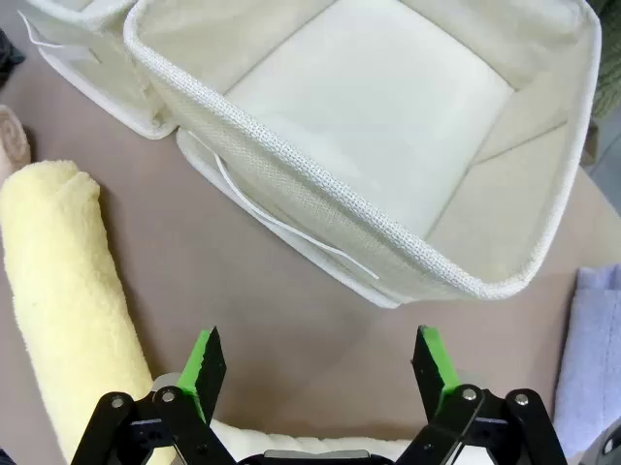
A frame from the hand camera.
I'd like the distance from the camera to the point at column 194, row 289. Use a full sentence. -> The point at column 194, row 289 appears at a camera distance of 24.2 cm.
What's farther from the viewpoint: the point at column 508, row 226 or the point at column 315, row 367? Use a full sentence. -> Between the point at column 508, row 226 and the point at column 315, row 367, the greater distance from the camera belongs to the point at column 315, row 367.
What is the distance between the camera and the point at column 145, row 253? Use a full sentence. -> The camera depth at the point at column 145, row 253 is 24.0 cm.
